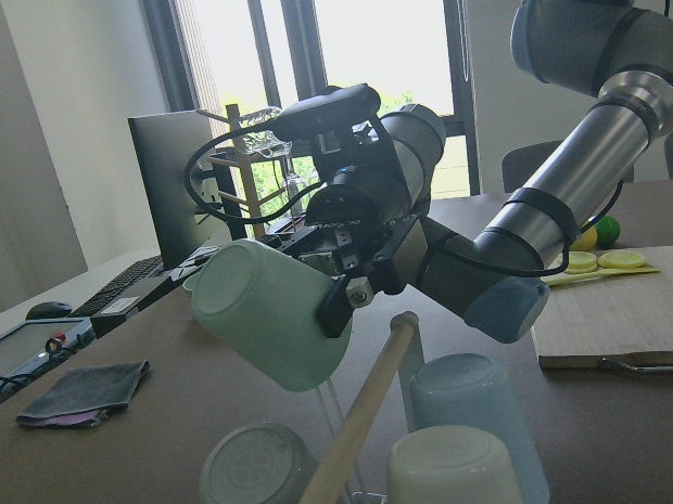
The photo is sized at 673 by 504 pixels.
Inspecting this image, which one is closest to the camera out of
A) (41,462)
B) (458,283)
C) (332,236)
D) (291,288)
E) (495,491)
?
(495,491)

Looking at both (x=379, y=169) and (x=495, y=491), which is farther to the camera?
(x=379, y=169)

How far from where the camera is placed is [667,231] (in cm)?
88.4

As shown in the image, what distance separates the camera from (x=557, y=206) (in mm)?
434

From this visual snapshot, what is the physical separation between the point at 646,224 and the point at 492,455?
87.9cm

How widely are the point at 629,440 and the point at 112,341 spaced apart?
0.737 m

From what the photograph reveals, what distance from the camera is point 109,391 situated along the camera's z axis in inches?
25.68

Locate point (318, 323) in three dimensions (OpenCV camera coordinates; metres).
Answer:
(-0.010, 0.041, 0.286)

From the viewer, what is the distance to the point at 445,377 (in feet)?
0.972

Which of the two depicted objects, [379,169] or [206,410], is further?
[206,410]

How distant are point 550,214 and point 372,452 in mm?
270

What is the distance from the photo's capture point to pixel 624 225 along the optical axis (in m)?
0.945

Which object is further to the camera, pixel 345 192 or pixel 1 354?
pixel 1 354

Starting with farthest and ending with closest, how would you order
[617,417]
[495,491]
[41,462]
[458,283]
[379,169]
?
[41,462], [617,417], [458,283], [379,169], [495,491]

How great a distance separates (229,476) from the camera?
0.798 feet

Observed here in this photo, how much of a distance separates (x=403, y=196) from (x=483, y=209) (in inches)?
34.85

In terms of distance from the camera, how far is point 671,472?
15.35 inches

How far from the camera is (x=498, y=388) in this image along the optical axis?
0.284 meters

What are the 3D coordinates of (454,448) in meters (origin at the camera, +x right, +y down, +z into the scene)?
(0.055, 0.092, 0.234)

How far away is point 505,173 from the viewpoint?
1906 mm

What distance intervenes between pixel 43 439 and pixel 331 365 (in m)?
0.471

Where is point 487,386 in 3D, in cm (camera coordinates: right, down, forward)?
(8.5, 7.6, 28.2)

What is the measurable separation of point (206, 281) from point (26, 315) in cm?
122.9
